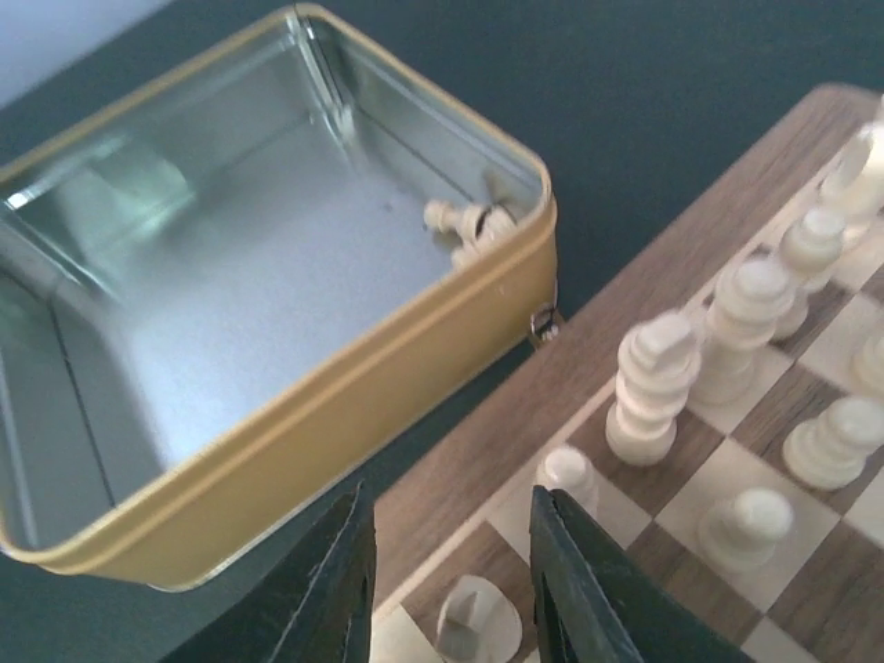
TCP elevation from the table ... 3.0 inches
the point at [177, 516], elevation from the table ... 1.6 inches
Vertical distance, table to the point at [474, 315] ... 1.4 inches
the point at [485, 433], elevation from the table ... 0.9 inches
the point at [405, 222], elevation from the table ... 0.0 inches
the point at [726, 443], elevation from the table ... 0.9 inches
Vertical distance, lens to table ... 6.8 inches
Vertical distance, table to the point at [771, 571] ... 1.0 inches
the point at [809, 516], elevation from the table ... 0.9 inches
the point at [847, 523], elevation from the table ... 1.0 inches
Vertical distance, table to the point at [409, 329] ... 1.9 inches
